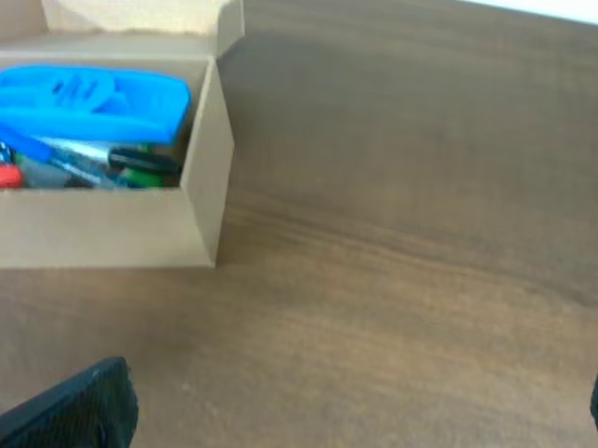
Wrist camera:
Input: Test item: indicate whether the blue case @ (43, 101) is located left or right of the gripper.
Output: left
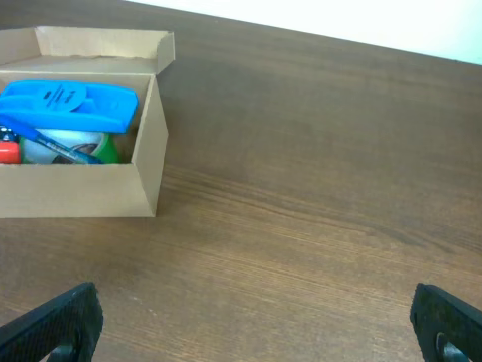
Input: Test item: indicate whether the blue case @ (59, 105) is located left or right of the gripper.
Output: left
